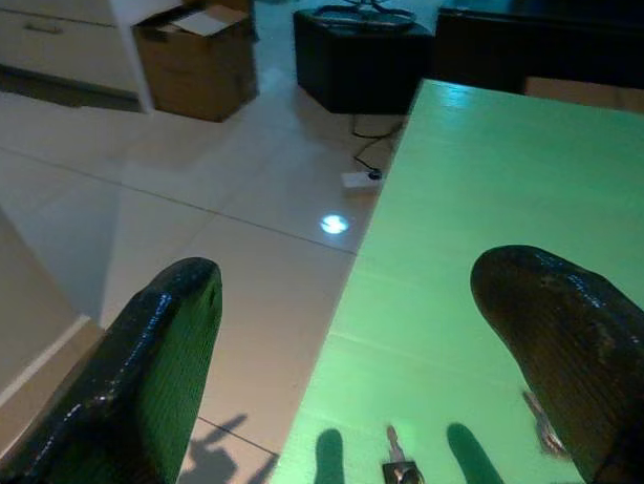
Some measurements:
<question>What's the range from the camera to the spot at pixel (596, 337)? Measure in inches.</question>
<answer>2.6</answer>
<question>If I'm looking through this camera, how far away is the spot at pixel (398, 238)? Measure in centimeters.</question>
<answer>37.4</answer>
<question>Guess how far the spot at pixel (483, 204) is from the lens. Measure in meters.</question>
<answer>0.407</answer>
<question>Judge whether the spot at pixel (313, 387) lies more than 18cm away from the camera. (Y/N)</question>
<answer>Y</answer>
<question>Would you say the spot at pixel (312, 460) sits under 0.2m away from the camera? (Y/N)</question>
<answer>N</answer>
